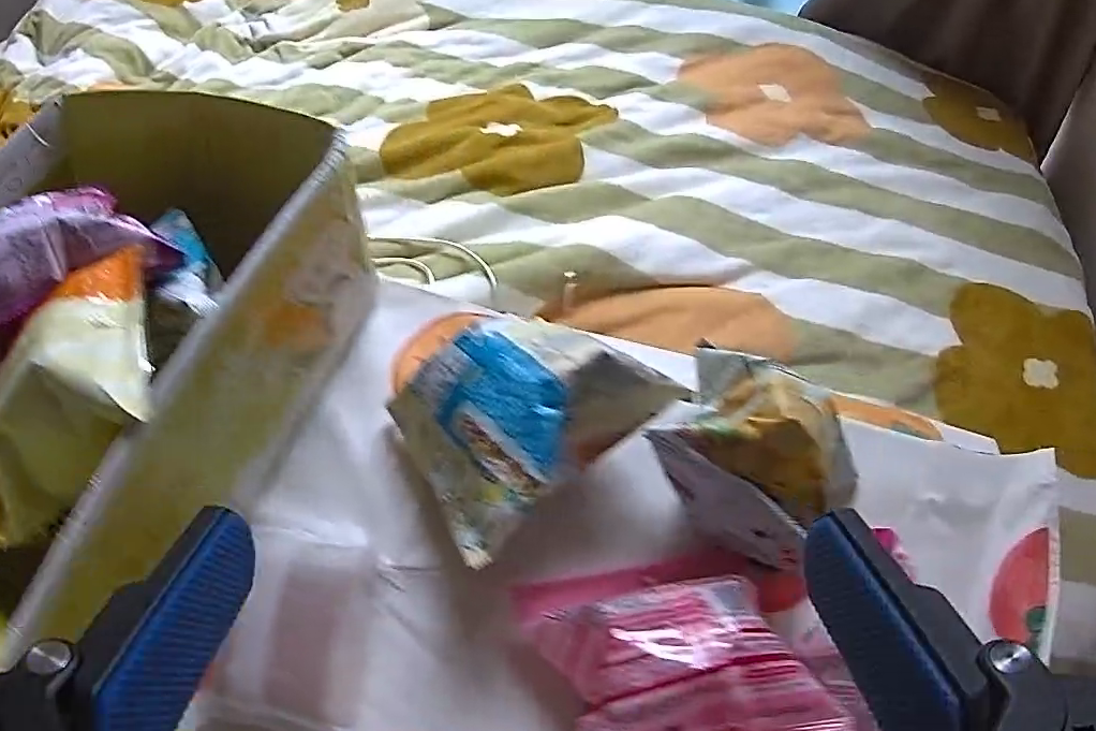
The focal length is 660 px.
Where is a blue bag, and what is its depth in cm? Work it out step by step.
Location: (511, 425)
Edges: (427, 486), (598, 340)
Apparent span = √((598 - 427)² + (486 - 340)²) = 225 px
Real span ≈ 11.8 cm
Distance = focal length × real span / apparent span = 660 × 11.8 / 225 = 34.6 cm
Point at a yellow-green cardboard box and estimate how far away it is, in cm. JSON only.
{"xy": [221, 414], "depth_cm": 29.3}
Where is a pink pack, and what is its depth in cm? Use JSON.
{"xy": [682, 683], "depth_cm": 23.6}
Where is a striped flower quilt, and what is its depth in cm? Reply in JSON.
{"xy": [628, 135], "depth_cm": 91.5}
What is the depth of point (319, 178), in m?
0.325
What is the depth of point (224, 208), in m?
0.450
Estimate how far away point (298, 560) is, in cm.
30.9
